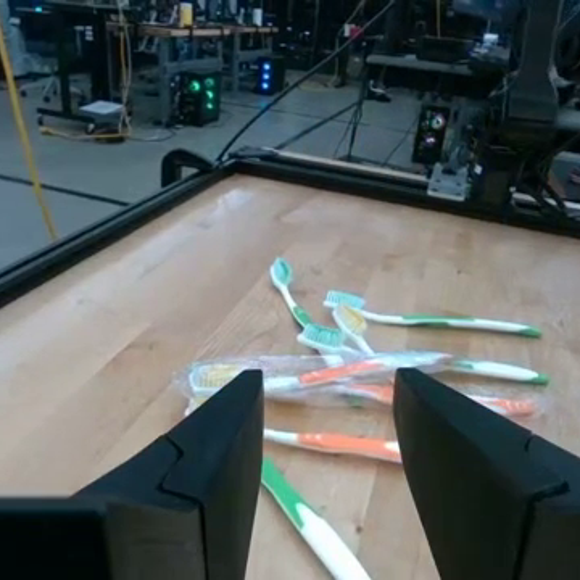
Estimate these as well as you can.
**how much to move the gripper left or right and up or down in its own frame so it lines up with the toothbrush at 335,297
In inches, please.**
right 1.4 inches; down 3.7 inches

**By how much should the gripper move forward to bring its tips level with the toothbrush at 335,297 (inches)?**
approximately 12.2 inches

